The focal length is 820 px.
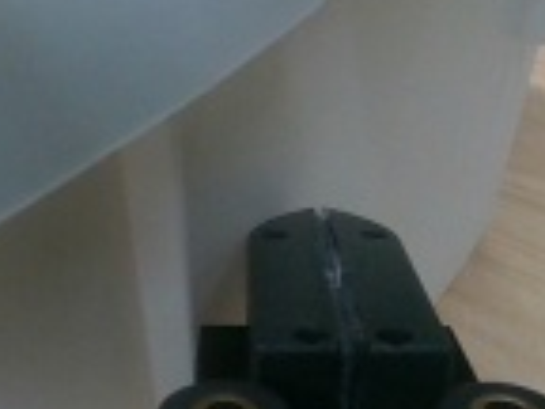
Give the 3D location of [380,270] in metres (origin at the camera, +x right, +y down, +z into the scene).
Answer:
(0.012, 0.008, 0.093)

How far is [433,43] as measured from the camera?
0.135 m

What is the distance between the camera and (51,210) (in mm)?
73

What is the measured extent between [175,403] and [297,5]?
38 millimetres

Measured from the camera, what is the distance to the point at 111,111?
6.4cm

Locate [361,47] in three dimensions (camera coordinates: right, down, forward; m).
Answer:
(0.011, -0.020, 0.107)

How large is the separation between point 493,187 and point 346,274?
131 millimetres

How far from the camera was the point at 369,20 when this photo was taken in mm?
105

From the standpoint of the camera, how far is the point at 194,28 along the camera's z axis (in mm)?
69

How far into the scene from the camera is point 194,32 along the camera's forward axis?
6.9 centimetres

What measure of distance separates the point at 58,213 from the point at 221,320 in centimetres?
3.6

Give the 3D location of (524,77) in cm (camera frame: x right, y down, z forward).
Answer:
(5.9, -3.0, 20.0)

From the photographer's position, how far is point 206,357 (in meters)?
0.092

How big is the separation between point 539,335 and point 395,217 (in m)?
0.058

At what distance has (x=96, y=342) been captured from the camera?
85mm

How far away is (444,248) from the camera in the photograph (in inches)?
7.43
